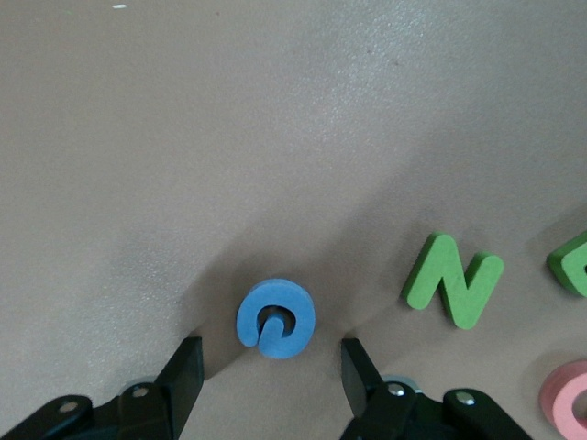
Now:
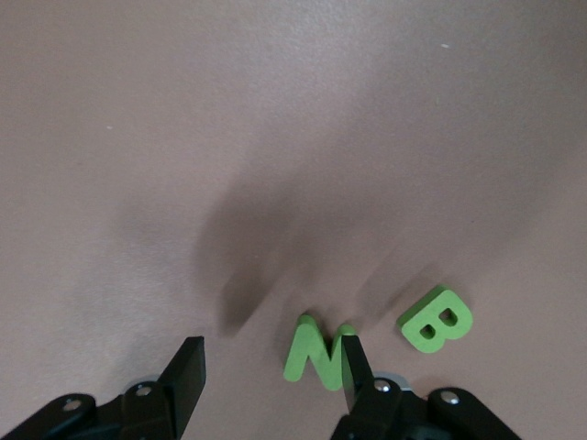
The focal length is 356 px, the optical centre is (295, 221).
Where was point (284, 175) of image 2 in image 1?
[446, 58]
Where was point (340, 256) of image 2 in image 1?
[494, 164]
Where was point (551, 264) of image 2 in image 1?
out of view
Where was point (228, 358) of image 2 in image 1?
[339, 274]
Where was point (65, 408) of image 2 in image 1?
on the gripper
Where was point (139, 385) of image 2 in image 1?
on the gripper
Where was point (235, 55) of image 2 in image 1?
out of view
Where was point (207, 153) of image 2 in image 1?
[363, 21]
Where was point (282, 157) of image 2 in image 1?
[446, 37]
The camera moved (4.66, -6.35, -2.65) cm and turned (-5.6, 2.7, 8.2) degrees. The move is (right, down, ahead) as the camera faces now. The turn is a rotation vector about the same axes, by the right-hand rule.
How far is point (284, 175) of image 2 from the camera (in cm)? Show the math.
In image 1: (446, 58)
Lens distortion: small
Without the rotation = (446, 58) rotated by (5.6, -2.7, -8.2) degrees = (406, -3)
Parallax in y = -3 - 175 = -178 px
Pixels from centre = -3 - 221 = -224 px
Depth = (focal length * move down - pixels from centre * move ahead) / parallax = (356 * (-6.35) - (-224) * (-2.65)) / (-178) = (-2260.6 - 593.6) / (-178) = -2854.2 / (-178) = 16.0 cm
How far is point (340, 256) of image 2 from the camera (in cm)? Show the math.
In image 1: (494, 164)
Lens distortion: small
Without the rotation = (494, 164) rotated by (5.6, -2.7, -8.2) degrees = (465, 103)
Parallax in y = 103 - 256 = -153 px
Pixels from centre = 103 - 221 = -118 px
Depth = (focal length * move down - pixels from centre * move ahead) / parallax = (356 * (-6.35) - (-118) * (-2.65)) / (-153) = (-2260.6 - 312.7) / (-153) = -2573.3 / (-153) = 16.8 cm
